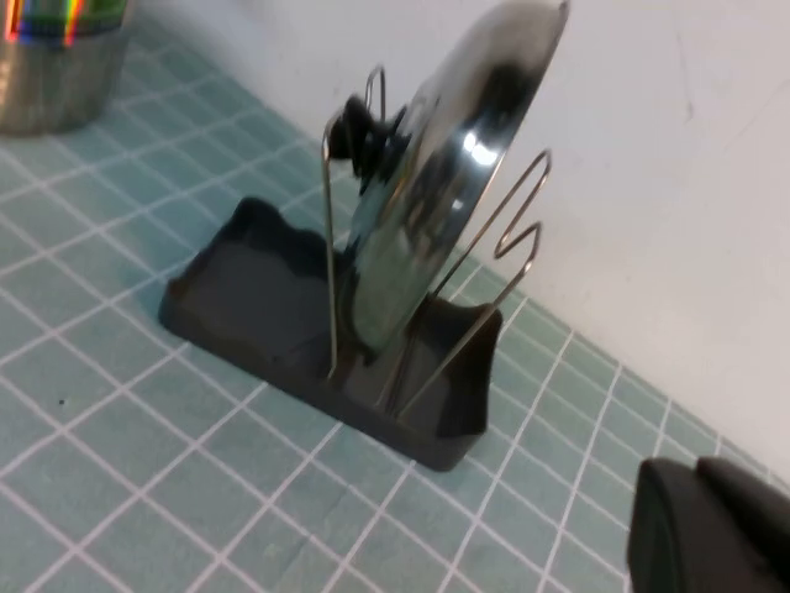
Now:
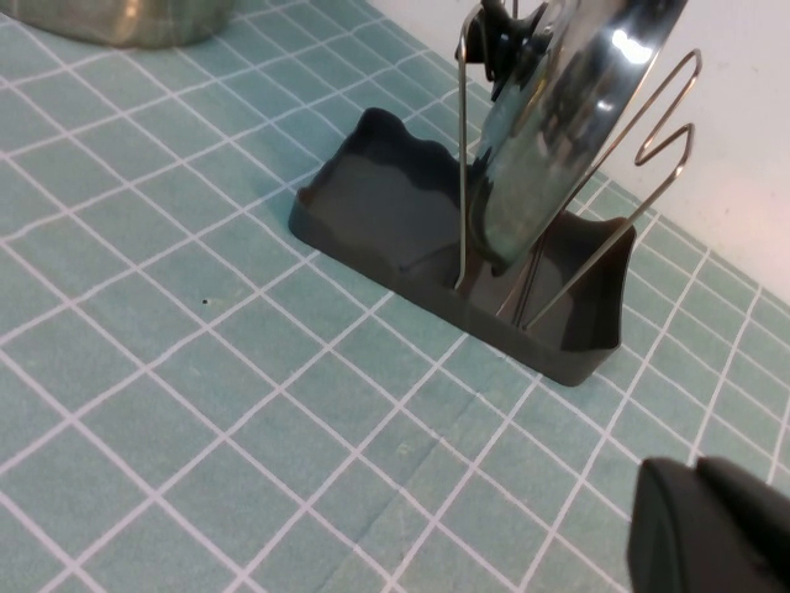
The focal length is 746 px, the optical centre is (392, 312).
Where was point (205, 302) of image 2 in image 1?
[62, 402]
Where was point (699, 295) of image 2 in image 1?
[564, 375]
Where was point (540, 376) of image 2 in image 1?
[413, 462]
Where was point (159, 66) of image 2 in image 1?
[28, 153]
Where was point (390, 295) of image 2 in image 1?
[263, 386]
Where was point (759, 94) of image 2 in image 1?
[611, 189]
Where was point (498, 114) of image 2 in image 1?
[364, 208]
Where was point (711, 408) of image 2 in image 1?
[576, 486]
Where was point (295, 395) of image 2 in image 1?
[157, 499]
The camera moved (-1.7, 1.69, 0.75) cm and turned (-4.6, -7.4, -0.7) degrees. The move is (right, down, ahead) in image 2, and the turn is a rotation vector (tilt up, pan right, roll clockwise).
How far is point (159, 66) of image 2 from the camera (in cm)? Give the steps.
Match in image 1: (28, 153)
Lens distortion: small
Corrected for the turn = (28, 153) rotated by (4.6, 7.4, 0.7) degrees = (137, 95)
Shift in y = 95 - 66 = 29 px
Pixels from centre = 95 - 312 = -217 px
Depth = (focal length * move down - pixels from centre * move ahead) / shift = (746 * 1.69 - (-217) * 0.75) / 29 = (1260.74 - (-162.75)) / 29 = 1423.49 / 29 = 49.1 cm
